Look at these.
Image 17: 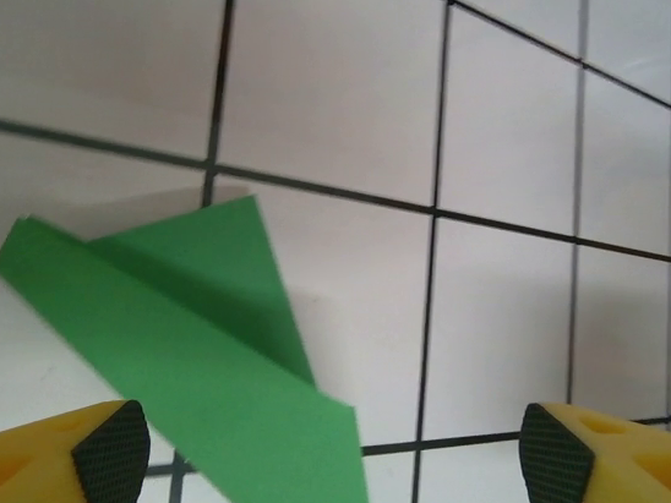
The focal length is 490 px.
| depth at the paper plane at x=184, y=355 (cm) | 16 |
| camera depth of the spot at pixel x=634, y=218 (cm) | 29 |
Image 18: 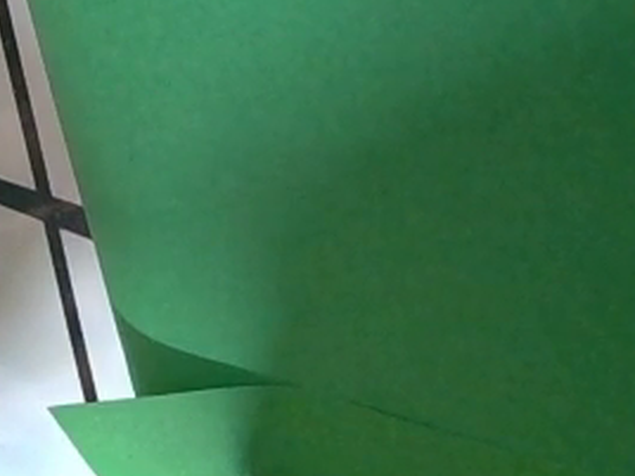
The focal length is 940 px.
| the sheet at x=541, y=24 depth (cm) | 5 |
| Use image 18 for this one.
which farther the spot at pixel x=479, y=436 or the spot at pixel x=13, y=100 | spot at pixel x=13, y=100 |
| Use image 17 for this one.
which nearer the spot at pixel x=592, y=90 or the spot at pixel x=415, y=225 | spot at pixel x=415, y=225 |
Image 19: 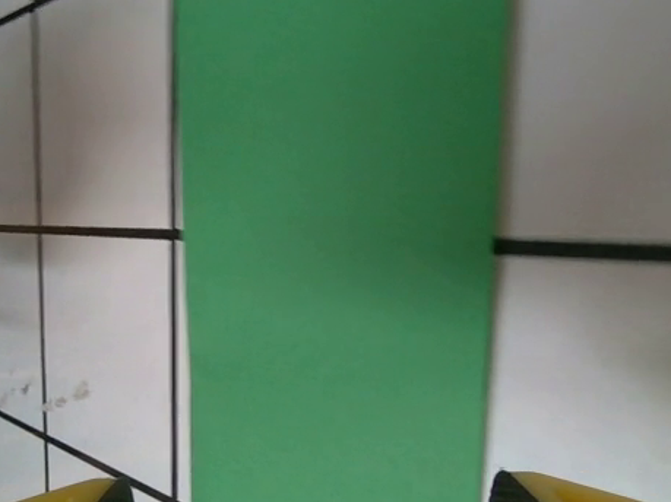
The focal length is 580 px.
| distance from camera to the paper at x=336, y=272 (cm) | 16 |
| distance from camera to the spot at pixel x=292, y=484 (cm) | 17 |
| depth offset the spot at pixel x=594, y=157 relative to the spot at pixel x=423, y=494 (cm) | -2 |
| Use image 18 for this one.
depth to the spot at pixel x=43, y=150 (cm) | 11 |
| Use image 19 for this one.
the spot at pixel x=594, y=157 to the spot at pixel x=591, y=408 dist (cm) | 5 |
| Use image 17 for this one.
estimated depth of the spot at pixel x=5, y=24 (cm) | 14 |
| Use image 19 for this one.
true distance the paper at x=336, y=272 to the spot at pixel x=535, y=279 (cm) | 5 |
